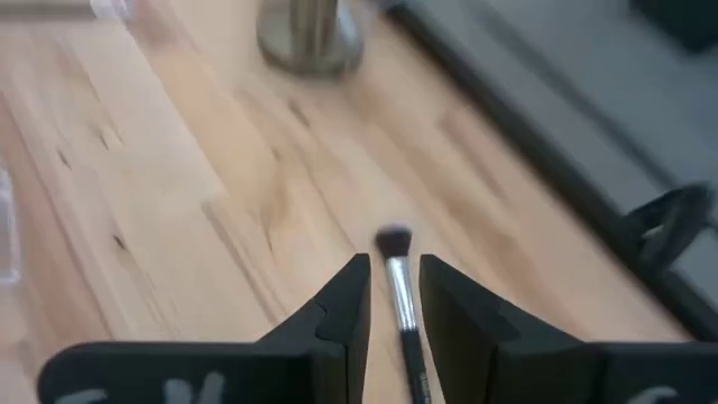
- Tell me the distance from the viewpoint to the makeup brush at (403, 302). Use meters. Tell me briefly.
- Roughly 0.242 m from the viewpoint.
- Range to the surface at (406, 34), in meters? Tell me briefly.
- 0.353 m.
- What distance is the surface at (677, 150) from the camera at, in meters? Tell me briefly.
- Around 1.521 m.
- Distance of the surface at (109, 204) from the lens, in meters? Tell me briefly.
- Roughly 0.236 m from the viewpoint.
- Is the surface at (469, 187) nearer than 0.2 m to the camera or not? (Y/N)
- N.
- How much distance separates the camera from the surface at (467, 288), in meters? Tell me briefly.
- I'd estimate 0.081 m.
